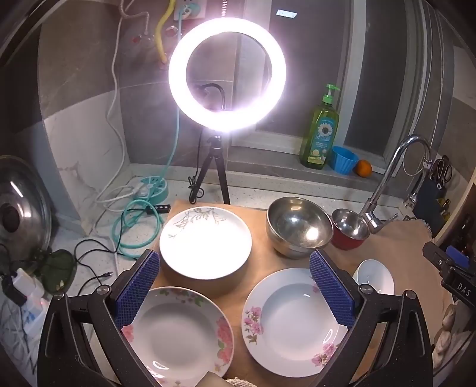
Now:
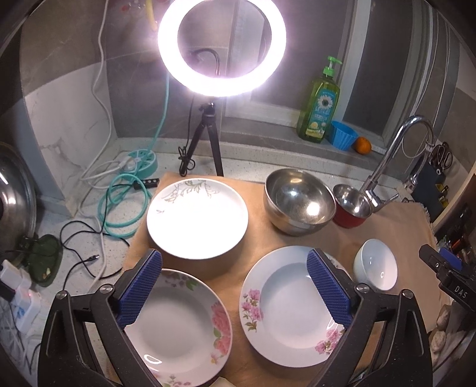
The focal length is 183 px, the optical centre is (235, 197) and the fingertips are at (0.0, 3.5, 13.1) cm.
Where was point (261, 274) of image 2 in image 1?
[263, 293]
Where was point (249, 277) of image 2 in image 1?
[251, 295]
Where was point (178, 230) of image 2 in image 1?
[188, 253]
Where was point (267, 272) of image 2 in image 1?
[268, 292]
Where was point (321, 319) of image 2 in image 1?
[318, 333]
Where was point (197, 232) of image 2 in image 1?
[205, 256]
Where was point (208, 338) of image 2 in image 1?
[213, 348]
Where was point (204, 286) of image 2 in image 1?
[210, 302]
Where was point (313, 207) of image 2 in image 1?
[312, 231]
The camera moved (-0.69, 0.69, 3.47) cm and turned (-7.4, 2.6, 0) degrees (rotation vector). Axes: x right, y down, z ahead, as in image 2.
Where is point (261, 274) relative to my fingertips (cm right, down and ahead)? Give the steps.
In image 1: (263, 293)
Lens distortion: too large to triangulate
Depth by eye ≈ 25.5 cm
Right of the camera ≈ 4.0 cm
Down from the camera ≈ 11.5 cm
Offset = (right, down, depth) − fingertips = (4.0, 11.5, 25.5) − (0.0, 3.5, 13.1) = (4.0, 8.0, 12.4) cm
Between the fingers? no
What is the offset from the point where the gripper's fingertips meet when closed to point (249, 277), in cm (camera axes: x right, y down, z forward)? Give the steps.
In image 1: (251, 295)
Lens distortion: too large to triangulate
Depth by eye ≈ 24.7 cm
Right of the camera ≈ 2.1 cm
Down from the camera ≈ 11.5 cm
Offset = (right, down, depth) − fingertips = (2.1, 11.5, 24.7) − (0.0, 3.5, 13.1) = (2.1, 8.0, 11.6) cm
Between the fingers? no
